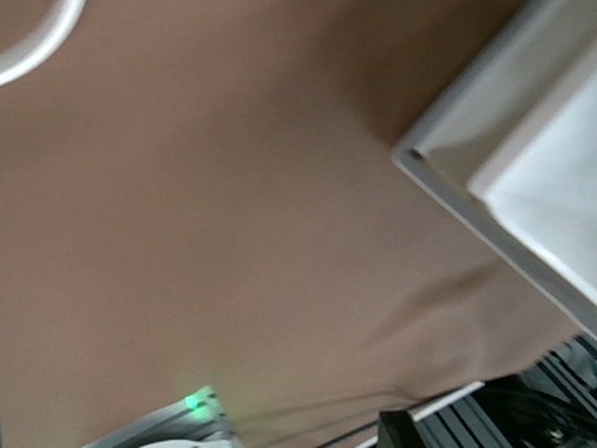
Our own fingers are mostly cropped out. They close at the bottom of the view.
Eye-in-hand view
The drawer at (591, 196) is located 36.1 centimetres from the end effector's fingertips.
